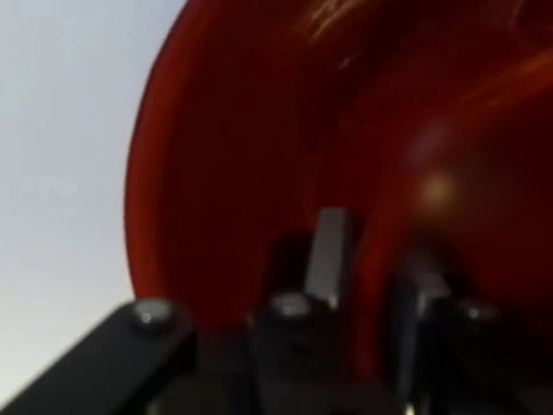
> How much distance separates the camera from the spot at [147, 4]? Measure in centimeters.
22 centimeters.
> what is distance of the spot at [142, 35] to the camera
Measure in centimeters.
23 centimeters.
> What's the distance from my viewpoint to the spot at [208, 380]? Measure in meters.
0.12 meters.
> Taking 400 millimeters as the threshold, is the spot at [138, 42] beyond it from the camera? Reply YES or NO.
NO.
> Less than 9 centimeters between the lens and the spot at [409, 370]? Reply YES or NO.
NO.
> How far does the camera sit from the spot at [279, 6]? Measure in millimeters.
191 millimeters.
